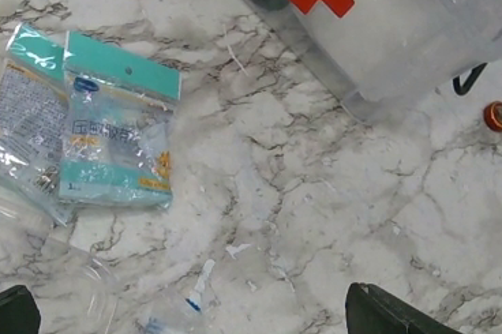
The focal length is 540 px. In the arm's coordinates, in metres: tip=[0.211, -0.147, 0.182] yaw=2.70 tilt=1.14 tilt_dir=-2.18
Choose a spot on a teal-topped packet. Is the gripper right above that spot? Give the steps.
Teal-topped packet: pixel (124, 96)
Where the gripper would land: (99, 327)
Gap right in the picture ~ 0.006 m
Gap up in the picture ~ 0.135 m
Picture right, in the arm's axes = (cos(yaw), sin(yaw)) = (cos(2.70), sin(2.70)) = (-0.904, 0.427)
Picture up, in the arm's axes = (-sin(yaw), cos(yaw)) = (-0.427, -0.904)
Move = gap right * picture right + gap up * picture up = 0.006 * (-0.904, 0.427) + 0.135 * (-0.427, -0.904) = (-0.063, -0.119) m
Target = tip + move = (0.211, -0.147) + (-0.063, -0.119) = (0.148, -0.266) m
Distance to move = sqrt((-0.063)**2 + (-0.119)**2) = 0.135 m
Lined up (within 0.02 m)? 0.135 >= 0.02, so no
